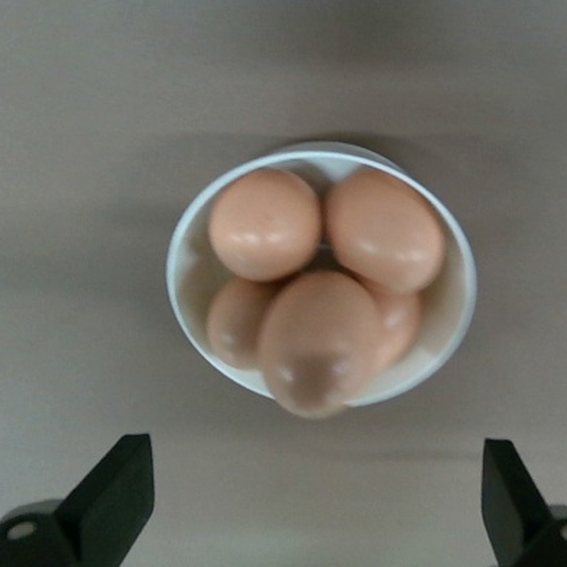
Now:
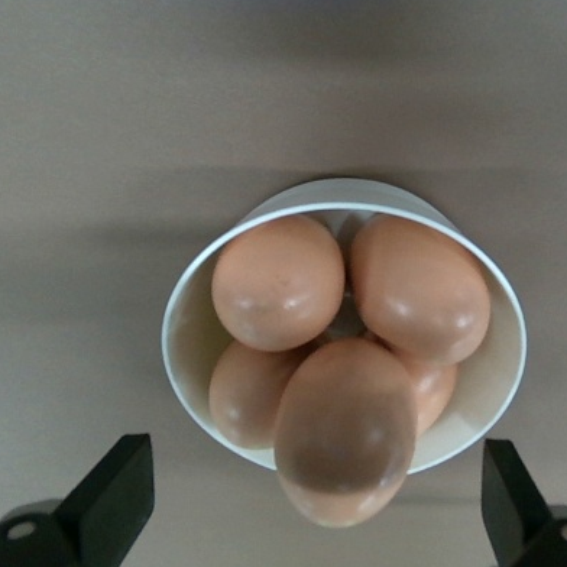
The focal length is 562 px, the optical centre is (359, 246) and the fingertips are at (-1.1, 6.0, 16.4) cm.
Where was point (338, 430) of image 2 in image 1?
[311, 338]
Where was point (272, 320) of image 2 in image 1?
[259, 251]
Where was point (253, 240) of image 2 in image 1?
[246, 185]
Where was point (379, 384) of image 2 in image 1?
[346, 304]
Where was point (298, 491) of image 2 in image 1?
[278, 391]
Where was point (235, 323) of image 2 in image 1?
[229, 255]
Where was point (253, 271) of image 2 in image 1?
[245, 209]
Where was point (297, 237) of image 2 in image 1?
[281, 184]
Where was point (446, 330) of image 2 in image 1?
[403, 262]
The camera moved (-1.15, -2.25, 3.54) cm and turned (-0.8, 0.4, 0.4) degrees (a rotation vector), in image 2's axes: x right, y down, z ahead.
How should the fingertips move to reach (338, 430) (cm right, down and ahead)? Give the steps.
Match in image 1: (311, 338)
Lens distortion: small
With the camera's turn undone = (311, 338) rotated by (0.8, -0.4, -0.4) degrees = (308, 330)
Parallax in y = 330 − 430 = -100 px
Pixels from centre = 330 − 246 = 84 px
Depth = (focal length × move down − pixels from centre × move ahead) / parallax = (562 × (-2.25) − 84 × 3.54) / (-100) = (-1264.5 − 297.36) / (-100) = -1561.86 / (-100) = 15.6 cm
Right of the camera = (x − centre x) × depth / focal length = (338 − 359) × 15.6 / 562 = -0.6 cm
Down from the camera = (y − centre y) × depth / focal length = (430 − 246) × 15.6 / 562 = 5.1 cm
From the fingertips = (right, down, depth) − fingertips = (-0.6, 5.1, 15.6) − (-1.1, 6.0, 16.4) = (0.5, -0.9, -0.8) cm
Between the fingers? yes
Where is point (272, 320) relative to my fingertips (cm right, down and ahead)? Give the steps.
Match in image 1: (259, 251)
Lens distortion: small
With the camera's turn undone = (259, 251) rotated by (0.8, -0.4, -0.4) degrees = (255, 244)
Parallax in y = 244 − 320 = -76 px
Pixels from centre = 244 − 246 = -2 px
Depth = (focal length × move down − pixels from centre × move ahead) / parallax = (562 × (-2.25) − (-2) × 3.54) / (-76) = (-1264.5 − (-7.08)) / (-76) = -1257.42 / (-76) = 16.5 cm
Right of the camera = (x − centre x) × depth / focal length = (272 − 359) × 16.5 / 562 = -2.6 cm
Down from the camera = (y − centre y) × depth / focal length = (320 − 246) × 16.5 / 562 = 2.2 cm
From the fingertips = (right, down, depth) − fingertips = (-2.6, 2.2, 16.5) − (-1.1, 6.0, 16.4) = (-1.5, -3.8, 0.1) cm
Between the fingers? no
